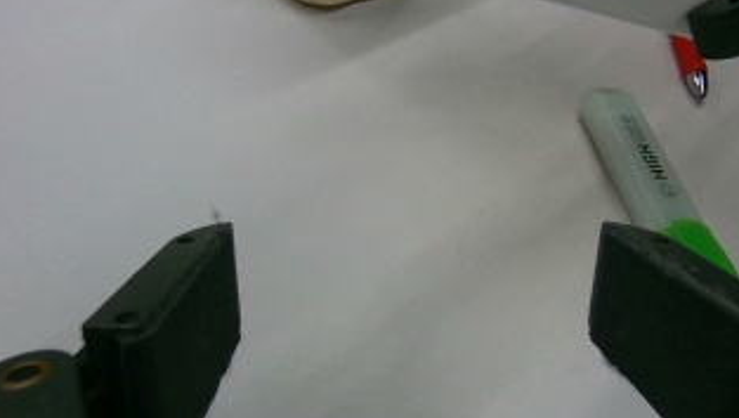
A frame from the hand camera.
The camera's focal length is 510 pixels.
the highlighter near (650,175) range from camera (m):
0.21
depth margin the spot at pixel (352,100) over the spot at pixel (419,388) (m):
0.08
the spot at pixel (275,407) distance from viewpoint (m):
0.15
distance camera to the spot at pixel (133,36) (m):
0.25
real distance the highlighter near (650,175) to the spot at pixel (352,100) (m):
0.13
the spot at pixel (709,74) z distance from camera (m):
0.28
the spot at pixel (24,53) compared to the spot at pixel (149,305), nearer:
spot at pixel (149,305)
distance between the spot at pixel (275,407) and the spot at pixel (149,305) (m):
0.10
